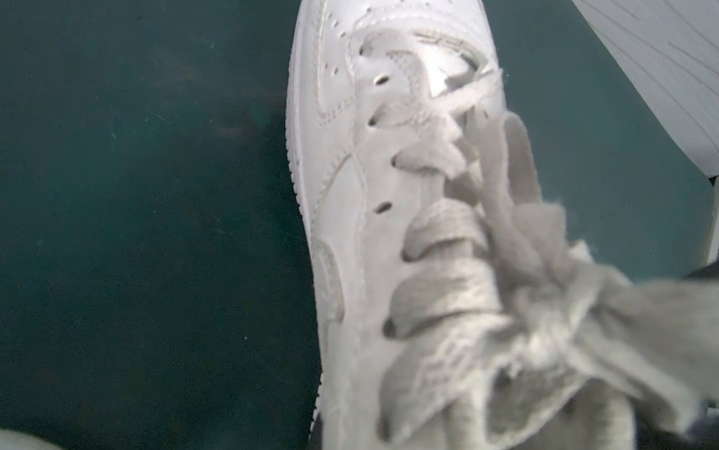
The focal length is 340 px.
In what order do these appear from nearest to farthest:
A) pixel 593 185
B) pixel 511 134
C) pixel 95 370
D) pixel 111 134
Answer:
pixel 511 134
pixel 95 370
pixel 111 134
pixel 593 185

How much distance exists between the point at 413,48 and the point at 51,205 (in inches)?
5.74

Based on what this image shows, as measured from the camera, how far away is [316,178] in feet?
0.359

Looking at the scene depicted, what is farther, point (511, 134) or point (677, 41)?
point (677, 41)

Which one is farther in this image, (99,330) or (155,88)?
(155,88)

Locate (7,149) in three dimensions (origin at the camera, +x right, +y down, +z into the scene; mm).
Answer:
(-136, -27, 127)

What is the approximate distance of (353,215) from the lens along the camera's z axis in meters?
0.095

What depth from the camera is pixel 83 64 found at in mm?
147

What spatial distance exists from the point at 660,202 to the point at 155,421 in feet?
1.430

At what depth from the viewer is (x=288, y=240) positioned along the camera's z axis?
16.4 centimetres

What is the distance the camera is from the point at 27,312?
0.379 feet

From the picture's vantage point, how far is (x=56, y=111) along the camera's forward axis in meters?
0.138

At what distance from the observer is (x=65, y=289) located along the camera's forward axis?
0.401ft

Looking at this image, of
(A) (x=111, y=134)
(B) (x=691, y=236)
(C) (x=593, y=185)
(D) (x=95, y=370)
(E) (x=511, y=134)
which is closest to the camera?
(E) (x=511, y=134)

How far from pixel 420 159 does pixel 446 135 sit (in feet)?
0.037

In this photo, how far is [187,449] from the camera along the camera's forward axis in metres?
0.124

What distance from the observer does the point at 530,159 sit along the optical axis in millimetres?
93

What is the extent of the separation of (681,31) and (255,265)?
46.7cm

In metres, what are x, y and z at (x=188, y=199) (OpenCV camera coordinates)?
(-0.077, -0.011, 0.150)

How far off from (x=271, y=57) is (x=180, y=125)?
6.4 cm

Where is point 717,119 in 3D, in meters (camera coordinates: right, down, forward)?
(0.383, -0.105, 0.376)

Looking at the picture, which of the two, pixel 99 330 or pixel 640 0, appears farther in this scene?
pixel 640 0

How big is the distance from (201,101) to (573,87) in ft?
1.055
